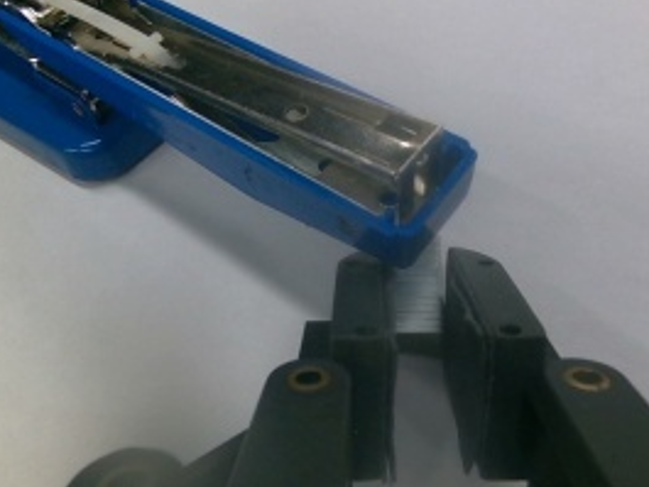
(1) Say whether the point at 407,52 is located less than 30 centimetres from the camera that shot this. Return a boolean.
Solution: True
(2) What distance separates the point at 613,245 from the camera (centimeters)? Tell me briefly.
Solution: 12.1 centimetres.
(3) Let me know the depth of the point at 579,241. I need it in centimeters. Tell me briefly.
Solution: The depth is 12.2 centimetres.
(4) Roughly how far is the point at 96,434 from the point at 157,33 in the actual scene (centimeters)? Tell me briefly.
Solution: That's roughly 8.6 centimetres.
